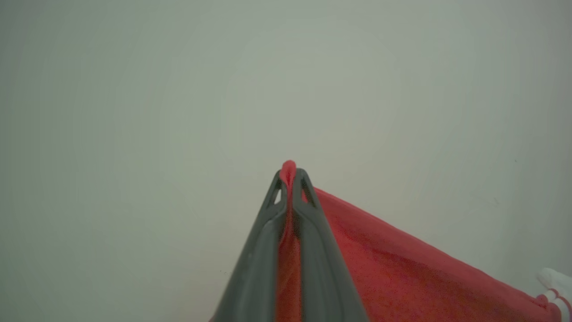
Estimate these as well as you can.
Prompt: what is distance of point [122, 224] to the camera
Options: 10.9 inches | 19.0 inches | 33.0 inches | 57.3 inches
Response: 10.9 inches

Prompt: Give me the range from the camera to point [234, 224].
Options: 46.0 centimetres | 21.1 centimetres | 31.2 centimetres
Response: 31.2 centimetres

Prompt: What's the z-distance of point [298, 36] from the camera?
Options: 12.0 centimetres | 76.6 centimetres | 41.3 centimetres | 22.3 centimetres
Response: 41.3 centimetres

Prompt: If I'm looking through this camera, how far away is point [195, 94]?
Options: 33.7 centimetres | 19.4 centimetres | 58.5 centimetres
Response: 33.7 centimetres

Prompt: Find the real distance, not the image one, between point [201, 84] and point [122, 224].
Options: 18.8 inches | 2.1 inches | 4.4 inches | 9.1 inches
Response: 9.1 inches

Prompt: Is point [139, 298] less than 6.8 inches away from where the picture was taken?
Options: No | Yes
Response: No

